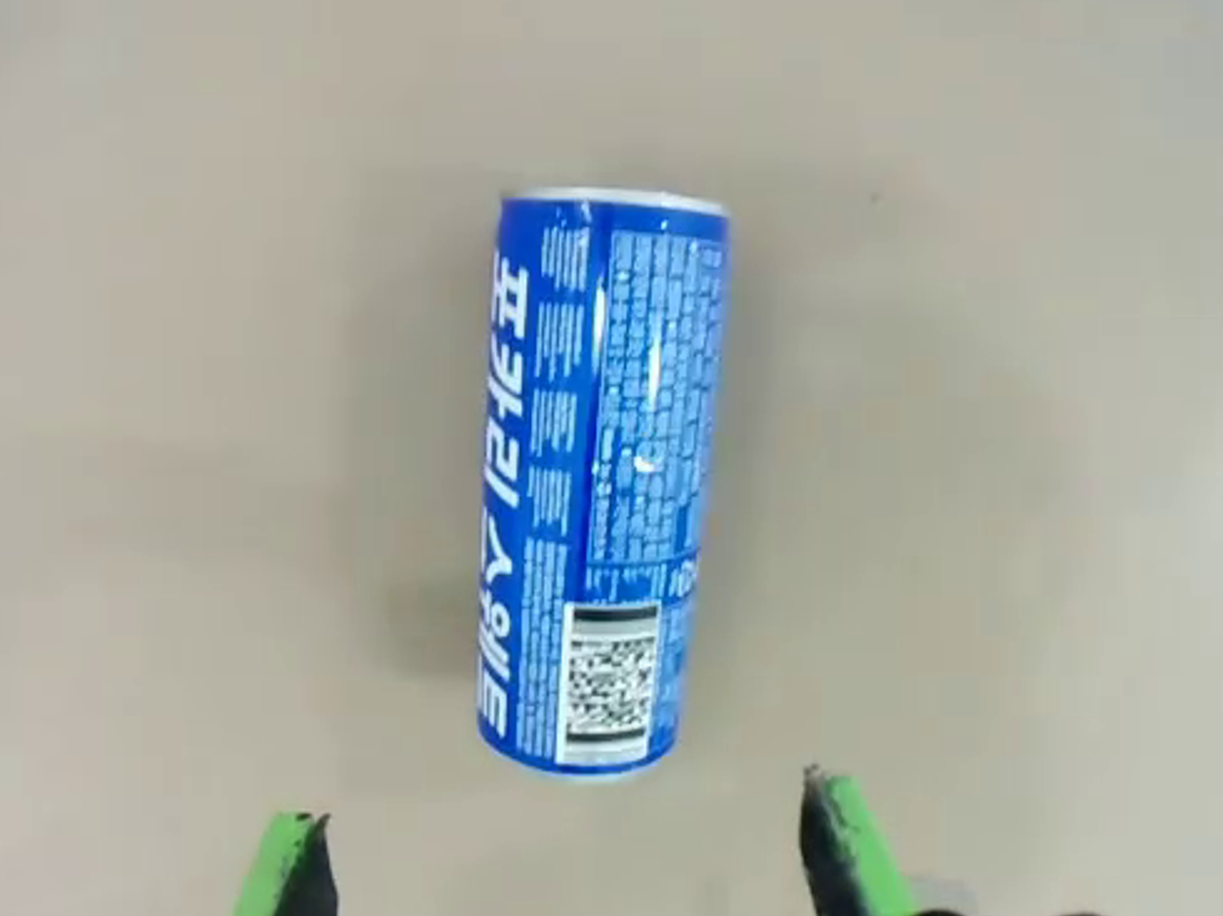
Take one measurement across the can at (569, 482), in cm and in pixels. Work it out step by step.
Physical span ≈ 5.1 cm
Opposite edges: (482, 477), (709, 491)
Span in pixels = sqrt((709 - 482)^2 + (491 - 477)^2) = 227 px
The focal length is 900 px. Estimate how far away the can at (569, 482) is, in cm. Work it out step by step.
Distance from the camera = focal length * physical span / span in pixels = 900 * 5.1 / 227 = 20.2 cm
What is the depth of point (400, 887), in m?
0.285
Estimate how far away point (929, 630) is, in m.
0.258
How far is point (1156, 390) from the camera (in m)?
0.233
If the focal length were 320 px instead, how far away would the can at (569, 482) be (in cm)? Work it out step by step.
Distance from the camera = focal length * physical span / span in pixels = 320 * 5.1 / 227 = 7.2 cm
